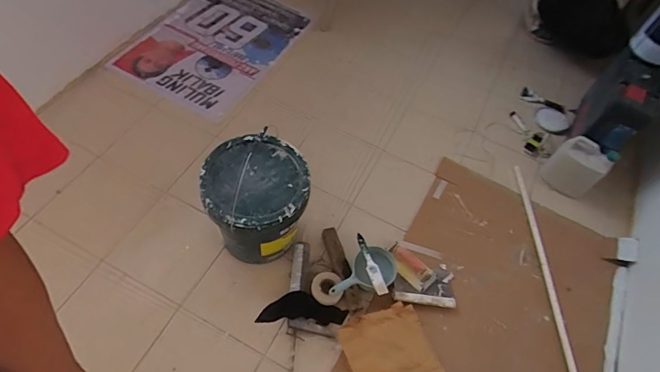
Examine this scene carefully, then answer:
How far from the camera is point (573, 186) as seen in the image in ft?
5.419

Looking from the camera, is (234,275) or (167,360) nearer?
(167,360)

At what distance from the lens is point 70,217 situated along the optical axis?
1.526 meters

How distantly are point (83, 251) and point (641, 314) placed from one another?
189.6cm

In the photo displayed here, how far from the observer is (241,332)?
1.318 m

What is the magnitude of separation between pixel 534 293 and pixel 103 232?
1547mm

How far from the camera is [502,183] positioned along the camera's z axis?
177.0 cm

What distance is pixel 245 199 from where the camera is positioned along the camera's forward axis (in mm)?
1192

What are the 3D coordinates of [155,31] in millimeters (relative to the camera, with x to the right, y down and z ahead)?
(-924, -817, 2213)

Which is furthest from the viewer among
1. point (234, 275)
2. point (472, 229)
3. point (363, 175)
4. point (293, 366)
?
point (363, 175)

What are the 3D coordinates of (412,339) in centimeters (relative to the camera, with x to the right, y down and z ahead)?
(26.0, 48.4, 131.6)

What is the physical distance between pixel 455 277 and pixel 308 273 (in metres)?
0.526

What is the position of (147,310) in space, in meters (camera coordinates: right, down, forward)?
(-0.584, 0.400, 1.341)

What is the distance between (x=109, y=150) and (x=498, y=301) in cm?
163.1

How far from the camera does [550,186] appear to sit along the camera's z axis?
1.712 m

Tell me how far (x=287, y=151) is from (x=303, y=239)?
367mm

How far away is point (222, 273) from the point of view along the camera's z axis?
141.5 centimetres

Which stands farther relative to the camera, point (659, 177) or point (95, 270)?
point (659, 177)

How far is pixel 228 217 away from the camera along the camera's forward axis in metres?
1.137

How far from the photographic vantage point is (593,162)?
1563mm

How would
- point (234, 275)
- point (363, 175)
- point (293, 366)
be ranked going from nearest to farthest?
point (293, 366) < point (234, 275) < point (363, 175)

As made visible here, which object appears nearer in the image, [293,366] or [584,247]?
[293,366]

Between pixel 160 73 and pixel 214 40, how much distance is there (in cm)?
34.5
